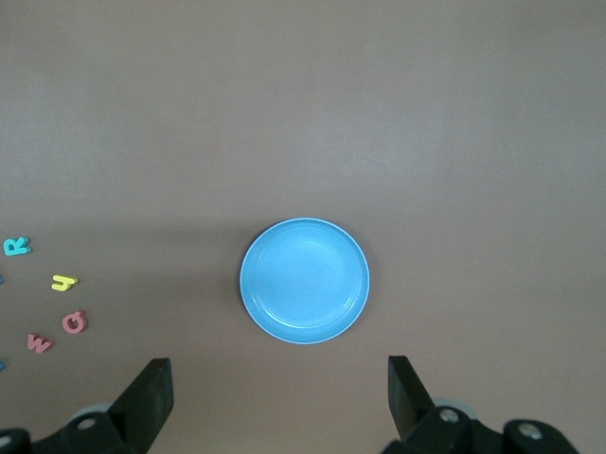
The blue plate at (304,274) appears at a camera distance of 0.575 metres.
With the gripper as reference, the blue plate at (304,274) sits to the right.
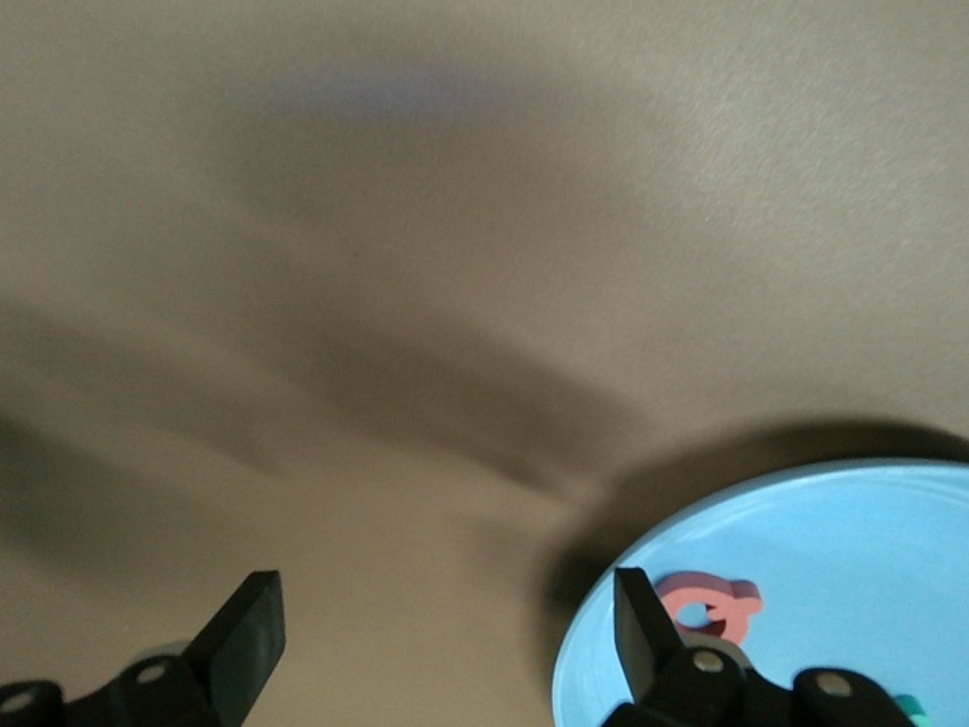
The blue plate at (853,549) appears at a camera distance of 0.190 metres.
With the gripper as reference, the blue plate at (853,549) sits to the right.
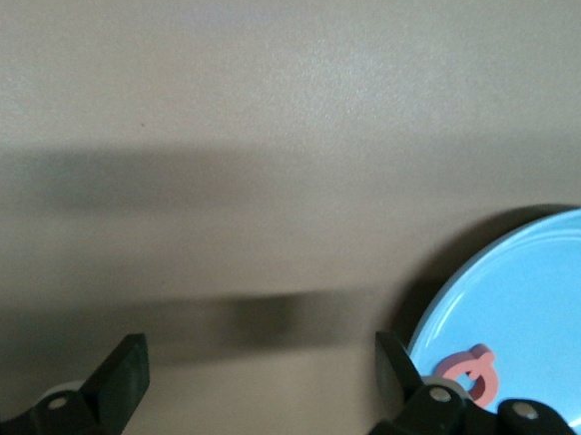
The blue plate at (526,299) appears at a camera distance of 0.207 metres.
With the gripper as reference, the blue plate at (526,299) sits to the right.
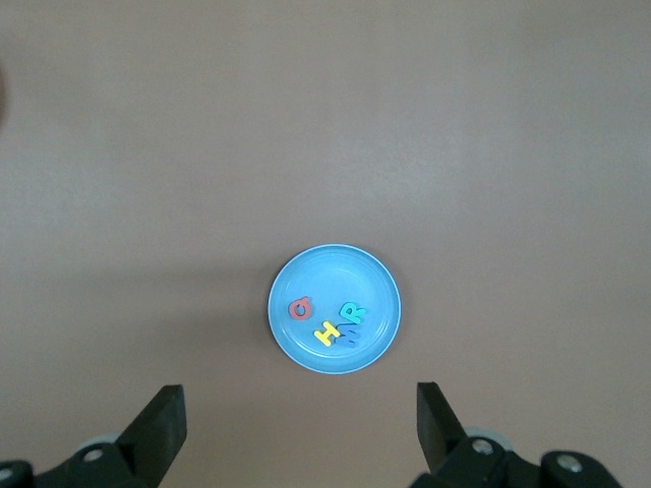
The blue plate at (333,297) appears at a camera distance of 0.603 metres.
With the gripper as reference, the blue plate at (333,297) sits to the right.
